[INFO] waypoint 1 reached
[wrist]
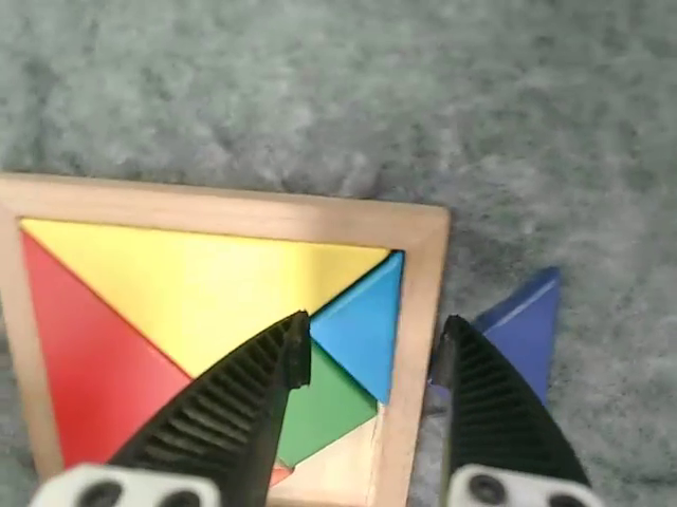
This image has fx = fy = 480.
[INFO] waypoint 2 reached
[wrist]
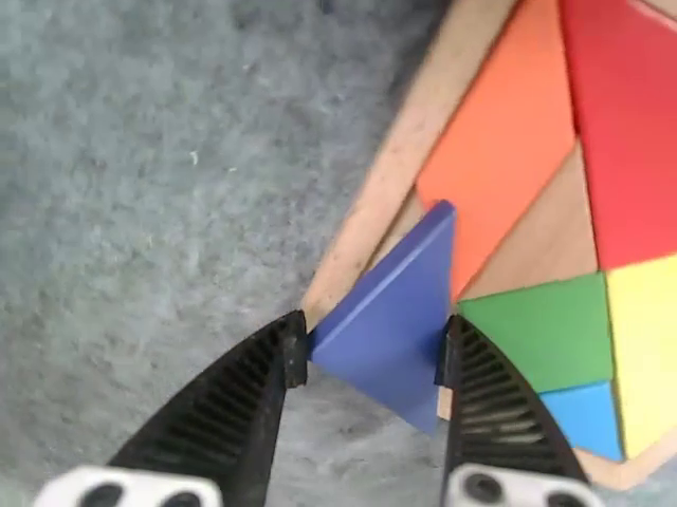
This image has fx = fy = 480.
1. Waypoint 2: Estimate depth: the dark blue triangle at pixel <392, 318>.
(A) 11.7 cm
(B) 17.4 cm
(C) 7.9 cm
(A) 11.7 cm
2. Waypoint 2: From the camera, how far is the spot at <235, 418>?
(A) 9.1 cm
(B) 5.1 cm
(A) 9.1 cm
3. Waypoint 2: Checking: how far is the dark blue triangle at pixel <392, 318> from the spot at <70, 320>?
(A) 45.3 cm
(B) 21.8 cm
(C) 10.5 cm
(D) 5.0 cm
(C) 10.5 cm
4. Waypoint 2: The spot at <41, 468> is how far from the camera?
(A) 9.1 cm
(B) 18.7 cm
(B) 18.7 cm
